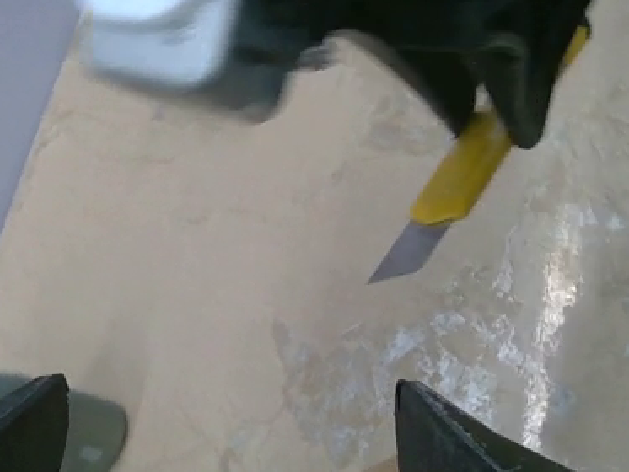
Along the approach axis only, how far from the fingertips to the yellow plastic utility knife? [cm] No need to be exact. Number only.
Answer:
11
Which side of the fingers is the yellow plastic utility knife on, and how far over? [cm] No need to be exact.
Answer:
8 to the right
